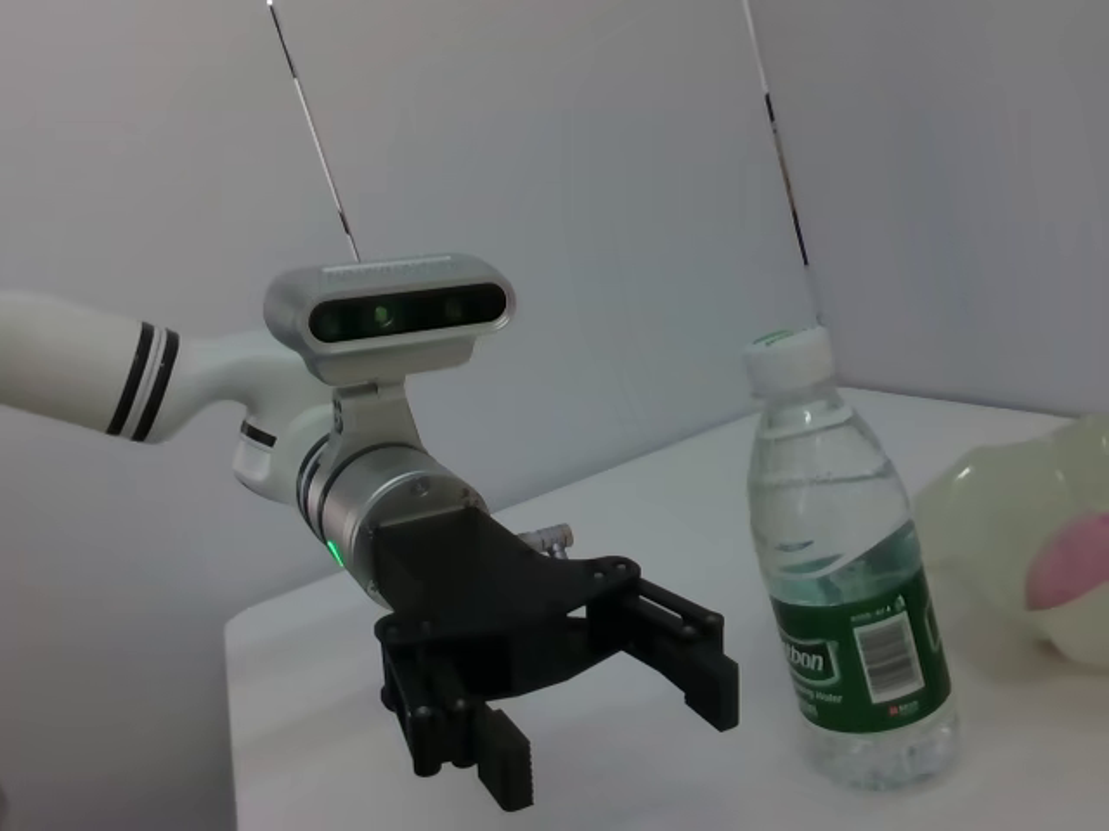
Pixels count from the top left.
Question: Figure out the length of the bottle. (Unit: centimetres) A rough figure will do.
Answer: 18

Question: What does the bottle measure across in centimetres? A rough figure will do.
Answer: 6

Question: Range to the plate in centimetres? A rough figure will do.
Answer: 54

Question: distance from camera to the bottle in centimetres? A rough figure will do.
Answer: 38

